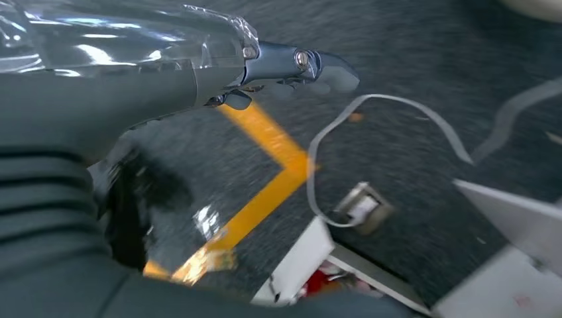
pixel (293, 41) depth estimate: 64.5 centimeters.
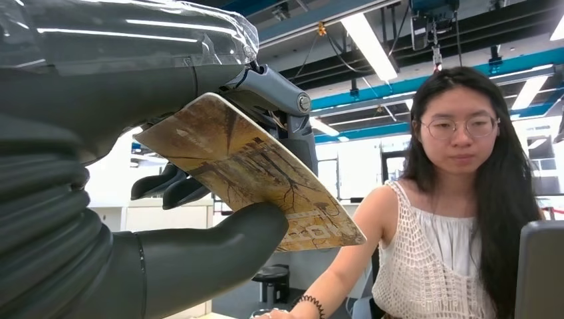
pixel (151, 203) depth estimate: 56.4 centimeters.
